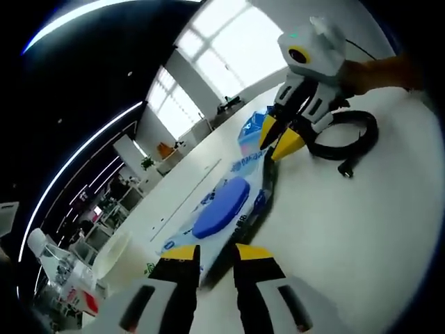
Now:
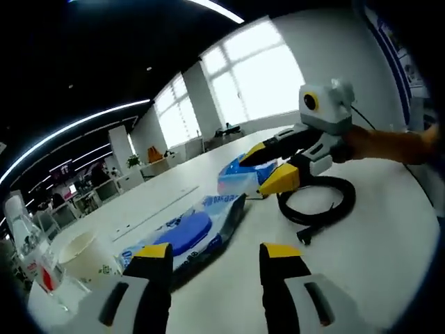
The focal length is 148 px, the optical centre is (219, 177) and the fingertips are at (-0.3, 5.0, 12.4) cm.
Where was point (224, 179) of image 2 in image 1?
[246, 140]
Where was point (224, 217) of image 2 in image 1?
[260, 173]
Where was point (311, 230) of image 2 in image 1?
[349, 163]
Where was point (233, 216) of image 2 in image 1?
[268, 170]
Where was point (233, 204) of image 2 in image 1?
[264, 159]
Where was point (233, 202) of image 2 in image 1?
[263, 157]
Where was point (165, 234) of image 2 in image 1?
[203, 212]
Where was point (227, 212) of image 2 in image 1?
[261, 168]
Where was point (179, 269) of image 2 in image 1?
[231, 240]
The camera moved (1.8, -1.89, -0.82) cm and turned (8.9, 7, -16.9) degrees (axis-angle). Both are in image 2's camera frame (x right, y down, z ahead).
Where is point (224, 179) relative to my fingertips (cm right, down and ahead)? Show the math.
Match in image 1: (246, 140)
Lens distortion: small
Without the rotation = (246, 140) rotated by (-8.9, -7, 16.9) degrees = (233, 170)
Parallax in x = 233 - 224 = 9 px, too small to triangulate
Estimated depth ≈ 29.3 cm
Right of the camera ≈ 1.1 cm
Down from the camera ≈ 0.5 cm
From the fingertips = (right, down, depth) - fingertips = (1.1, 0.5, 29.3) - (-0.3, 5.0, 12.4) = (1.4, -4.5, 16.9) cm
Is that point where the fingertips would close? no
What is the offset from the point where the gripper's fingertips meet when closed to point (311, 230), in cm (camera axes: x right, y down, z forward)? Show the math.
Match in image 1: (349, 163)
Lens distortion: too large to triangulate
Estimated depth ≈ 13.3 cm
Right of the camera ≈ 10.1 cm
Down from the camera ≈ 5.9 cm
From the fingertips = (right, down, depth) - fingertips = (10.1, 5.9, 13.3) - (-0.3, 5.0, 12.4) = (10.4, 0.9, 0.9) cm
Is that point where the fingertips would close? no
